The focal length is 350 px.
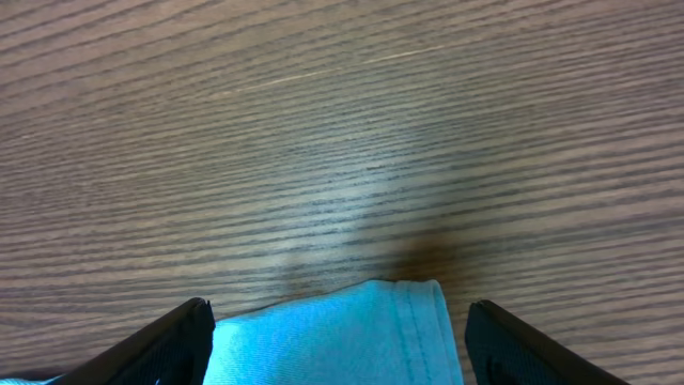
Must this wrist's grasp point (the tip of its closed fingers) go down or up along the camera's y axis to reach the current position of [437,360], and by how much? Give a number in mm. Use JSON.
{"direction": "down", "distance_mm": 31}

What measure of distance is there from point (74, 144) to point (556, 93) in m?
0.223

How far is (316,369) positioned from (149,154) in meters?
0.122

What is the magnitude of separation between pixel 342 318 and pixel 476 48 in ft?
0.421

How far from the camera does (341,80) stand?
15.6 cm

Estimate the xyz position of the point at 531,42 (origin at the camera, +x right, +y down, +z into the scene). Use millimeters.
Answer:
(83, -64, 148)

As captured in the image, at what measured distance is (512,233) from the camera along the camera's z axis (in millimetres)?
139

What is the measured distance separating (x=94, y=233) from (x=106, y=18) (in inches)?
4.31

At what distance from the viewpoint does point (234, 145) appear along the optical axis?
6.23 inches

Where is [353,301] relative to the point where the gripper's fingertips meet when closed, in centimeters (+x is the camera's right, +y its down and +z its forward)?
(0.6, 1.0, 4.6)

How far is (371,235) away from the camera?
145 mm

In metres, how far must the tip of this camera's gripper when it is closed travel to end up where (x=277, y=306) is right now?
0.059

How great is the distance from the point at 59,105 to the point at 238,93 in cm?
9.5

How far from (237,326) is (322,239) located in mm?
51

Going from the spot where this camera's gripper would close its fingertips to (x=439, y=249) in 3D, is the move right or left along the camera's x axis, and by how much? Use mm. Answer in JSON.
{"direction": "right", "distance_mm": 41}

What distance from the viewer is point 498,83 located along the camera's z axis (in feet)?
0.484

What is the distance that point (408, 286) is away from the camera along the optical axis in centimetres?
13.9

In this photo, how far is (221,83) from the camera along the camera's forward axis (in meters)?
0.163

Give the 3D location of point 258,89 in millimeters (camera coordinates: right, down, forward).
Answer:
(-37, -47, 160)

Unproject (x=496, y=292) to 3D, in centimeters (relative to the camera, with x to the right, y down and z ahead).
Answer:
(6.2, 4.0, 13.6)

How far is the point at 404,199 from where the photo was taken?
146 mm

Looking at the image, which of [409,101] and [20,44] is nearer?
[409,101]

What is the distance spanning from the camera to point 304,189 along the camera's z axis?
0.496ft

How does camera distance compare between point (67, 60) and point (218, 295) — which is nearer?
point (218, 295)
